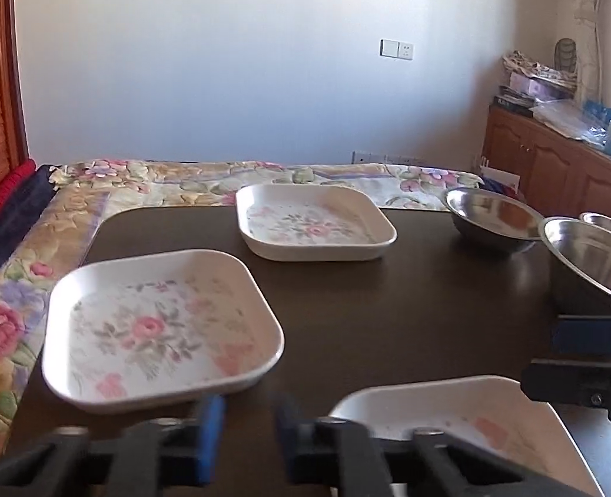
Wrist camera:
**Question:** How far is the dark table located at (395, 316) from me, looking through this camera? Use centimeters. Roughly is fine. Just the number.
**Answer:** 33

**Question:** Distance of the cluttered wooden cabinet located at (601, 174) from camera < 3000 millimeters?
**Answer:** Yes

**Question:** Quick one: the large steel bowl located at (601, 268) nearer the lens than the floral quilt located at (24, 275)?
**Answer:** Yes

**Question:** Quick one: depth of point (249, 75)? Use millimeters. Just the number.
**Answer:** 1935

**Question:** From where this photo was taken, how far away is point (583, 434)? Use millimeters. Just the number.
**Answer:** 230

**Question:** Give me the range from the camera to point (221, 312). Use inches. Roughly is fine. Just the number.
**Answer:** 12

